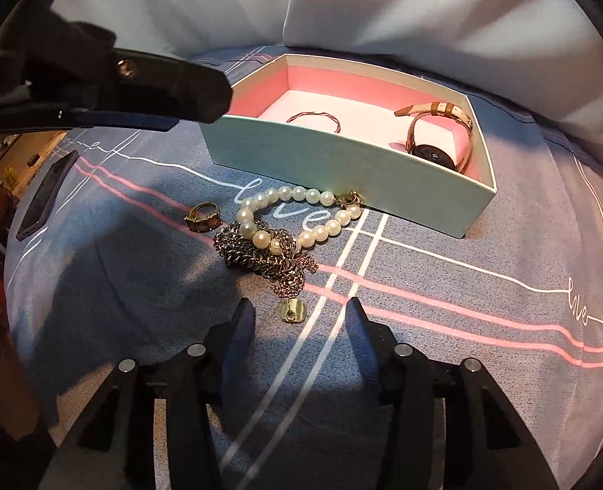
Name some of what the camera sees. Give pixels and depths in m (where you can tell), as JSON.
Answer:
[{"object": "bed cover", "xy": [444, 281], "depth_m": 0.124}, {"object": "gold ring", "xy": [203, 218]}, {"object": "tangled chain", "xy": [271, 258]}, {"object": "small gold tag", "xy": [292, 310], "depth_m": 0.122}, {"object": "pearl bracelet", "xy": [299, 216]}, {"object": "dark phone", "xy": [46, 196]}]

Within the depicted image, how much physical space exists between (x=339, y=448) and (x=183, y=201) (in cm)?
18.1

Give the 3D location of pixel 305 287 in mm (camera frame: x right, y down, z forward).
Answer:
(2, 23, 132)

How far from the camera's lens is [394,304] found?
0.398 ft

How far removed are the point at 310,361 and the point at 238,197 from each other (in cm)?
11.4

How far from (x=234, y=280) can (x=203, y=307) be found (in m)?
0.023

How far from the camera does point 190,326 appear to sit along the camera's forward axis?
0.115 meters

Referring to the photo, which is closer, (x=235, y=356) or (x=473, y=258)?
(x=235, y=356)

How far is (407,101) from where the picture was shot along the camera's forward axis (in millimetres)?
205

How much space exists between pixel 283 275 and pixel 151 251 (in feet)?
0.296

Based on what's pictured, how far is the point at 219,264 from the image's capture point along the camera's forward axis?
0.137 metres

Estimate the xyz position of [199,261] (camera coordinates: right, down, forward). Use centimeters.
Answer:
(-6.0, 1.0, 13.7)

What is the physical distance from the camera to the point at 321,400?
97 millimetres

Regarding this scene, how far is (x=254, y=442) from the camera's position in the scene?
0.275 ft

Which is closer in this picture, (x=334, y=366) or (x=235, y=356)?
(x=235, y=356)

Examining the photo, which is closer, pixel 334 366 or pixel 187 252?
pixel 334 366

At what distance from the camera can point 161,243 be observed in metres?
0.143

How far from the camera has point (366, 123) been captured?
209mm
